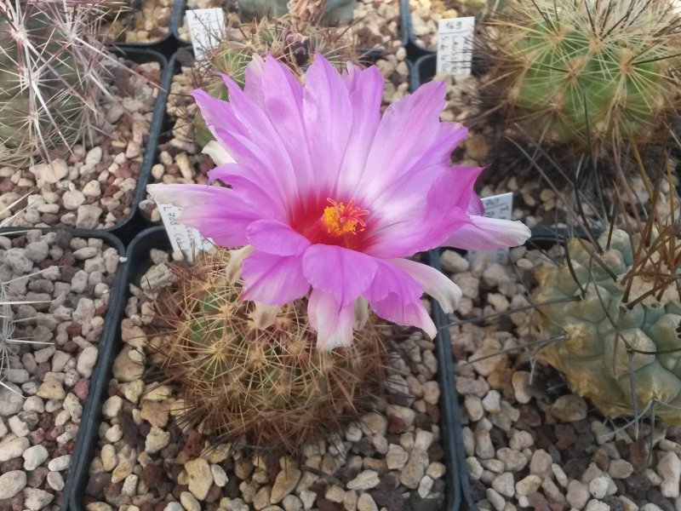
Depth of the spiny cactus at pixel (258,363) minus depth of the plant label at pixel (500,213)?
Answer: approximately -7.8 centimeters
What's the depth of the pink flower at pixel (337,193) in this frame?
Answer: approximately 21.1 centimeters
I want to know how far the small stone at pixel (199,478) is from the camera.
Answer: approximately 24.8 centimeters
